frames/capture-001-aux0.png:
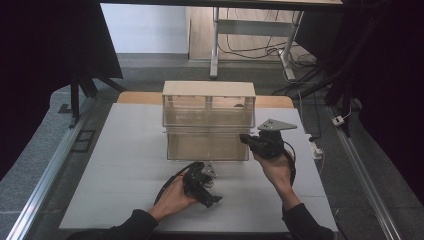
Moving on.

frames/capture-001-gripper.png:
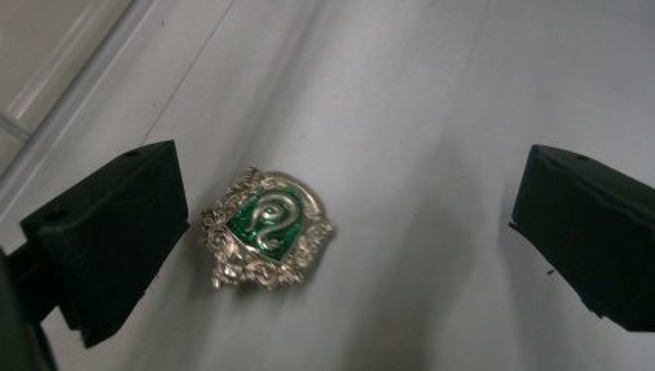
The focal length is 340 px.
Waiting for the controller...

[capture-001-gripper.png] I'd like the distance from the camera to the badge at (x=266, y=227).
approx. 9.7 cm

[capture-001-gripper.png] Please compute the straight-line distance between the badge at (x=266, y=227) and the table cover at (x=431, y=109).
approx. 7.0 cm

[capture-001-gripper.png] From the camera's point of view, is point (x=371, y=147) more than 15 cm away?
no

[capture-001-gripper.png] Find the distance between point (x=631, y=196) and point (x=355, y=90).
approx. 8.1 cm

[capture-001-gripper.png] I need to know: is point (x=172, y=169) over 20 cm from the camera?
no

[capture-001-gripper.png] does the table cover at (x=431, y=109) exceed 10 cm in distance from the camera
yes

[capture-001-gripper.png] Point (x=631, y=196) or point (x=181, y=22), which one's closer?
point (x=631, y=196)

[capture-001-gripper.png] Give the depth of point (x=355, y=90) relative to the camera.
approx. 11.8 cm

